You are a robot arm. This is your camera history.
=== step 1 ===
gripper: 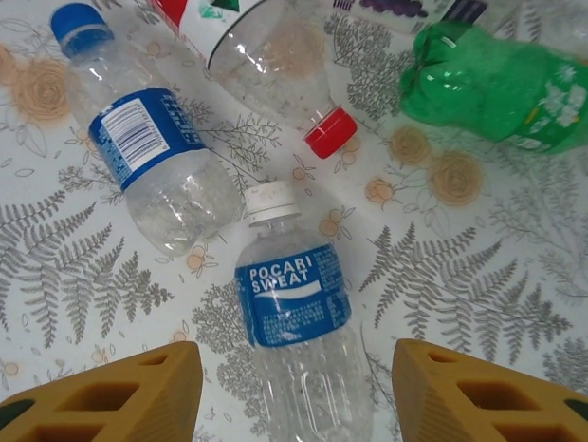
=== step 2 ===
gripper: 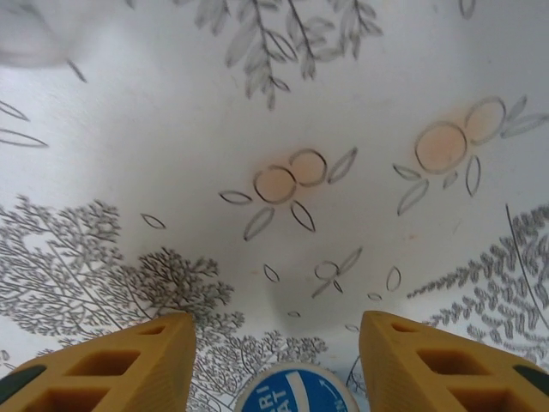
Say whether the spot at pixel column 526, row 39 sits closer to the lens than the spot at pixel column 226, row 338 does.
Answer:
yes
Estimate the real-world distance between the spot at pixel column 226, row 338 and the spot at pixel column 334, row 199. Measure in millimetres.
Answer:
About 58 millimeters, straight-line.
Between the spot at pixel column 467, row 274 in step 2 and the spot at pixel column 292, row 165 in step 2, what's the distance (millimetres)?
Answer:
Approximately 67 millimeters.
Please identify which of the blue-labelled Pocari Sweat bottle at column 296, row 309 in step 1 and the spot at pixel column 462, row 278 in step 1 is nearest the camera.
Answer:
The blue-labelled Pocari Sweat bottle at column 296, row 309 in step 1 is the nearer one.
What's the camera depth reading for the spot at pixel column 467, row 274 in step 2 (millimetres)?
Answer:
99 millimeters from the camera.
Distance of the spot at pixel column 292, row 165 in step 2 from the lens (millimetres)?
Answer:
The spot at pixel column 292, row 165 in step 2 sits about 72 millimeters away.
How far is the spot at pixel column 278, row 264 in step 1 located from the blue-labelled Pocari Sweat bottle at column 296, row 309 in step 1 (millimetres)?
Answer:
It's about 25 millimeters.
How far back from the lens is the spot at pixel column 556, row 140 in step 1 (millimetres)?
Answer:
Its depth is about 226 millimeters.
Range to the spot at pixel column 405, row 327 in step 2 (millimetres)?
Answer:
Looks like 81 millimeters.
